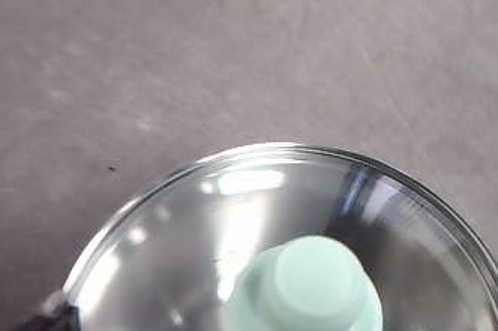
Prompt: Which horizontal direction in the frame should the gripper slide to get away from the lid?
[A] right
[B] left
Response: A

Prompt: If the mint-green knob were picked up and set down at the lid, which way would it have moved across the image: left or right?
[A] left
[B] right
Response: A

